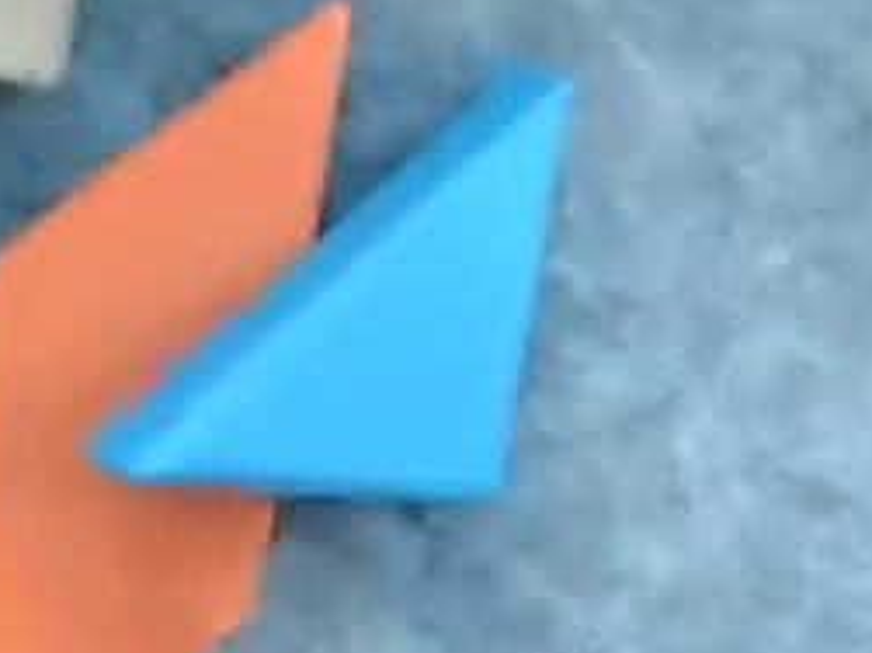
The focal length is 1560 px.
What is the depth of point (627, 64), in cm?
12.7
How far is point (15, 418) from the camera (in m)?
0.123
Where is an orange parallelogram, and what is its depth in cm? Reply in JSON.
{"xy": [39, 554], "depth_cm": 12.5}
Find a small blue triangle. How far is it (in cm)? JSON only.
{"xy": [366, 328], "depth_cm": 11.5}
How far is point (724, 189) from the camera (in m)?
0.129
